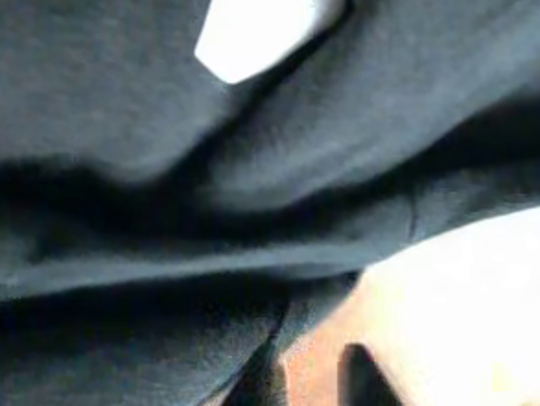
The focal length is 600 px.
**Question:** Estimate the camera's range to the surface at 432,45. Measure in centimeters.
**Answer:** 14 centimeters

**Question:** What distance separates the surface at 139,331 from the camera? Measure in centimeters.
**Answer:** 19 centimeters

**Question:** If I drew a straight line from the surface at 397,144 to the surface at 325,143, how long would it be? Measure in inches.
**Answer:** 1 inch

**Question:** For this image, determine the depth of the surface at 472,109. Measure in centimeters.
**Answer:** 17 centimeters

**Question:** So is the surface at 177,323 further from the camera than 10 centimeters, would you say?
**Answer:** yes

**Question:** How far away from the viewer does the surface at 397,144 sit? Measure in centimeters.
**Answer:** 17 centimeters

